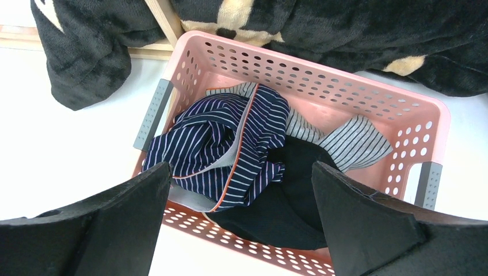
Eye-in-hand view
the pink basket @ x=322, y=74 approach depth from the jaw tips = 140 mm
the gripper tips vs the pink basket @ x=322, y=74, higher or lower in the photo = Lower
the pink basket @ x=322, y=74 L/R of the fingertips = Right
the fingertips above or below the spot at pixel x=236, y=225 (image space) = Above
